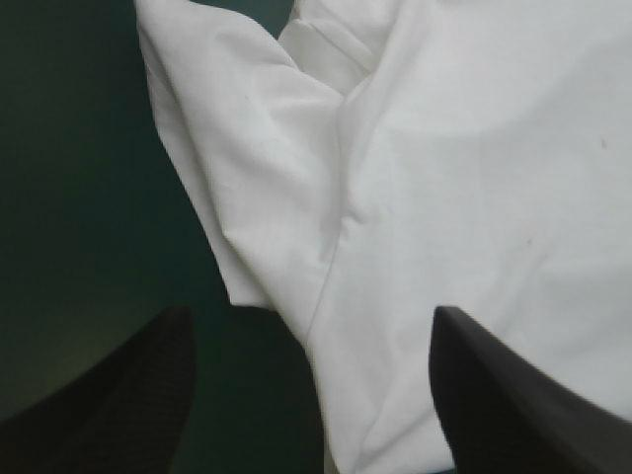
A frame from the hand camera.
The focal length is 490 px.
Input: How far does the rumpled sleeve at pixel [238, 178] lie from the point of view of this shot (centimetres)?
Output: ~23.7 cm
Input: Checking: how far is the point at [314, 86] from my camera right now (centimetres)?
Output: ~25.2 cm
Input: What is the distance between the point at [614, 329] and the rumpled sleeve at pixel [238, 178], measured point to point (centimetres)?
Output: ~21.4 cm
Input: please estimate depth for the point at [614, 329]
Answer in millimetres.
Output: ~263 mm
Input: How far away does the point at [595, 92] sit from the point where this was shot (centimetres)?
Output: ~27.9 cm
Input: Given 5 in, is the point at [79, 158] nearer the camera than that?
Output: No
